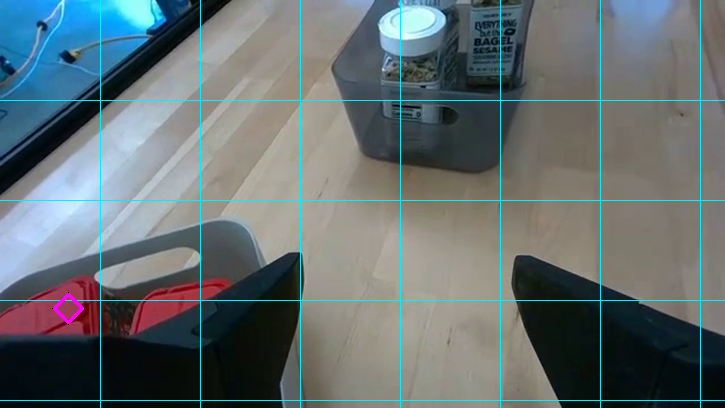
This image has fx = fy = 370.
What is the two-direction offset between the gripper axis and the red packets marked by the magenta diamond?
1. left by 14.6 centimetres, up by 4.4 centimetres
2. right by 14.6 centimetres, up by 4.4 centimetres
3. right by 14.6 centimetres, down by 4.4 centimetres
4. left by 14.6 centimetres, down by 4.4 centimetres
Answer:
4
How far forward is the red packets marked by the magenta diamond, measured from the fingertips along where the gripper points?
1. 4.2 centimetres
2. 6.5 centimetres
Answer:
1
